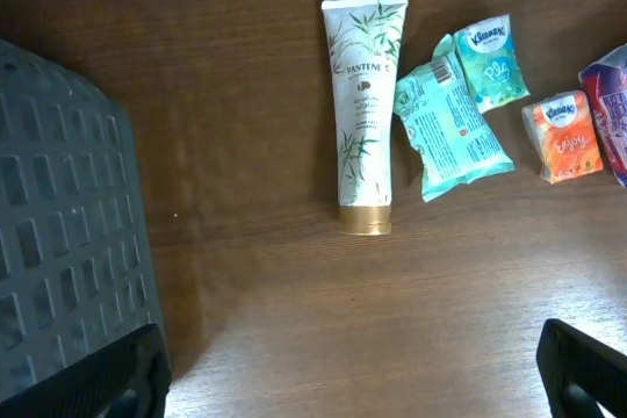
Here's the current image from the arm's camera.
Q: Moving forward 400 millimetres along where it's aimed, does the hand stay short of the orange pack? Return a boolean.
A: False
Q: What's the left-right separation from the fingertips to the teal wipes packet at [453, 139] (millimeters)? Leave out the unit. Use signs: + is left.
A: -85
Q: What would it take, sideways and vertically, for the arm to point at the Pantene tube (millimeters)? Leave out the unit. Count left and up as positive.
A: (-7, +75)
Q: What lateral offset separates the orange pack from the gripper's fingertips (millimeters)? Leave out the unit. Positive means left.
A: -181
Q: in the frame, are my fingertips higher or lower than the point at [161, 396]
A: Higher
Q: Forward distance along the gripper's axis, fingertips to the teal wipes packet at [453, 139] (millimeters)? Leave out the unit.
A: 250
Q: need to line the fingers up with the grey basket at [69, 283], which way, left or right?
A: left
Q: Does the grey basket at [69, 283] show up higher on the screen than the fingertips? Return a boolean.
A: True
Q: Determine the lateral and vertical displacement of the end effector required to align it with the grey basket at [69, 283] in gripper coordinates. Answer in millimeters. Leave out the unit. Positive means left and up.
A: (+185, -78)
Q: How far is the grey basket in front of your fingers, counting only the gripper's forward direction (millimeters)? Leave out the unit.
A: 125
